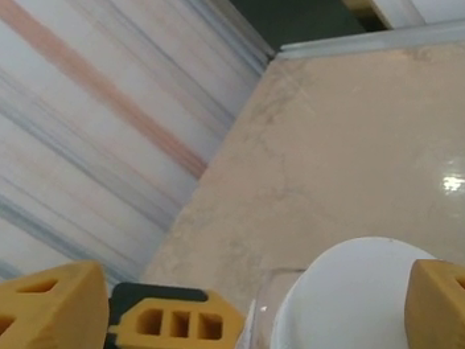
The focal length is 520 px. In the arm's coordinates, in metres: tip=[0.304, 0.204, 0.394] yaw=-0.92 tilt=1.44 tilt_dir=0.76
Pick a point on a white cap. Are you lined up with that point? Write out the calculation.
White cap: pixel (340, 348)
Spot straight below the gripper: (295, 314)
Offset right in the image ~ 0.007 m
Offset up in the image ~ -0.007 m
Image right, in the arm's axes = (cos(yaw), sin(yaw)) = (cos(-0.92), sin(-0.92)) = (0.606, -0.796)
Image up, in the arm's axes = (-sin(yaw), cos(yaw)) = (0.796, 0.606)
Move = offset right * image right + offset up * image up = 0.007 * (0.606, -0.796) + (-0.007) * (0.796, 0.606) = (-0.001, -0.010) m
Target = tip + move = (0.304, 0.204) + (-0.001, -0.010) = (0.303, 0.194) m
Length of the move = sqrt((-0.001)**2 + (-0.010)**2) = 0.010 m
Lined up (within 0.02 m)? 0.010 < 0.02, so yes
